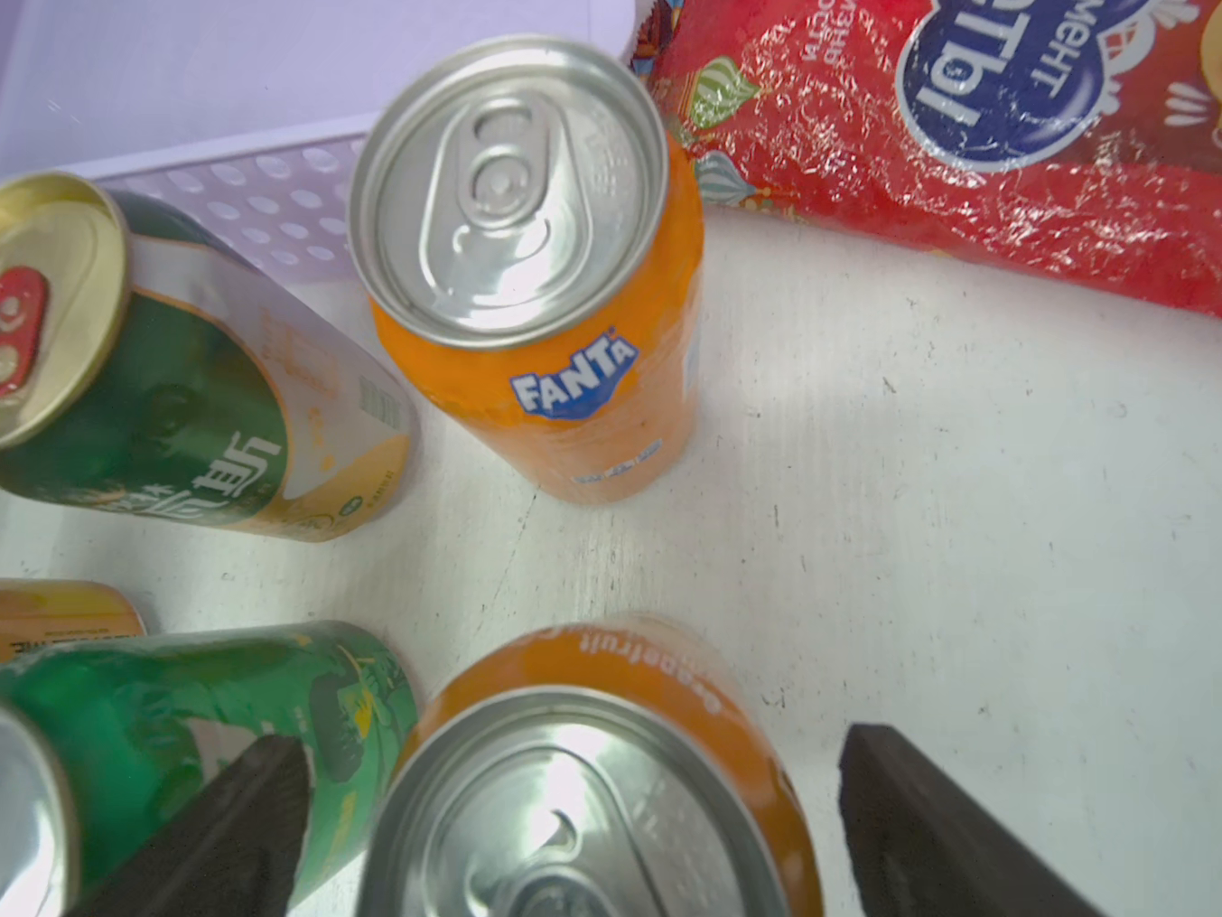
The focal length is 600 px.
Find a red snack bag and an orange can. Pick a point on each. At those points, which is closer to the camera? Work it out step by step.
Red snack bag: pixel (1009, 51), depth ≈ 16.7 cm
Orange can: pixel (527, 225), depth ≈ 10.0 cm
Compare the depths: 10.0 < 16.7
Answer: orange can
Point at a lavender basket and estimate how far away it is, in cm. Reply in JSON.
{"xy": [148, 14], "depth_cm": 29.8}
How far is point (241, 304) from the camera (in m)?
0.13
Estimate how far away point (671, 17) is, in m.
0.22
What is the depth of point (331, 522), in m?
0.19
